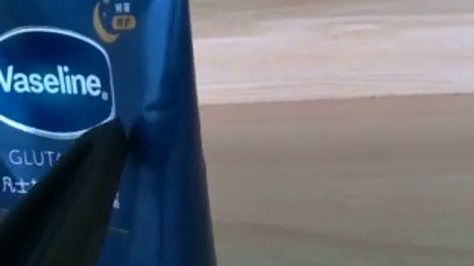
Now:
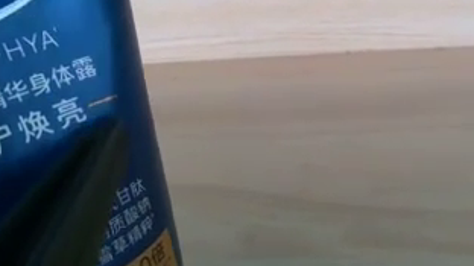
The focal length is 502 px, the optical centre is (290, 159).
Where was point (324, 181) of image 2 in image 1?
[357, 220]
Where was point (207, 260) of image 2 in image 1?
out of view
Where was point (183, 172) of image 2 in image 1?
[228, 210]
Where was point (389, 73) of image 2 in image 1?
[412, 118]
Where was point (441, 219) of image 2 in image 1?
[464, 257]
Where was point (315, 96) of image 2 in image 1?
[344, 139]
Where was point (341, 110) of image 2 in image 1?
[368, 153]
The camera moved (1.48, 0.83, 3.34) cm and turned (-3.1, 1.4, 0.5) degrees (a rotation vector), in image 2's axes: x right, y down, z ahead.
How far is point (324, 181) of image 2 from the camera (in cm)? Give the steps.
Same point in image 1: (357, 220)
Lens distortion: small
Without the rotation = (357, 220) rotated by (3.1, -1.4, -0.5) degrees = (345, 192)
Parallax in x = 345 - 324 = 21 px
Pixels from centre = 345 - 290 = 55 px
Depth = (focal length * move right - pixels from centre * move ahead) / parallax = (502 * 1.48 - 55 * 3.34) / 21 = (742.96 - 183.7) / 21 = 559.26 / 21 = 26.6 cm
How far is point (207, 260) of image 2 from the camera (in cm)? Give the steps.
Same point in image 1: out of view, so can't triangulate
Depth by eye ≈ 23.1 cm
